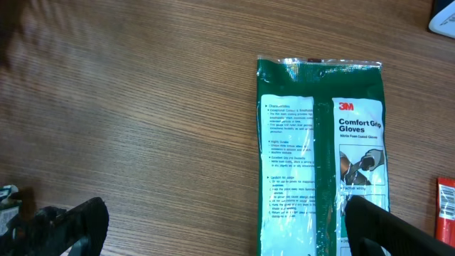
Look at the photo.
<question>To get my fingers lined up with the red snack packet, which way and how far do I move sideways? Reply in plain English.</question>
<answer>To line the gripper up with the red snack packet, it needs to move 22.1 cm to the right.</answer>
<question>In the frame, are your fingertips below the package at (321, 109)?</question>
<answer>Yes.</answer>
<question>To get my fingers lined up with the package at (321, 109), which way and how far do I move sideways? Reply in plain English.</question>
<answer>To line the gripper up with the package at (321, 109), it needs to move 9.3 cm to the right.</answer>
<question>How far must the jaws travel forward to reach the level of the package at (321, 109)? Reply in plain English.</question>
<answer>To be level with the package at (321, 109), the gripper must still advance 14.4 cm.</answer>
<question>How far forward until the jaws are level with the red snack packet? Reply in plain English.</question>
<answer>Projected onto the approach axis, the distance from the fingertips to the red snack packet comes to 10.8 cm.</answer>
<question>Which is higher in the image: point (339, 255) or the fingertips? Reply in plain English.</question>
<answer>In the image, the fingertips appear higher than point (339, 255).</answer>
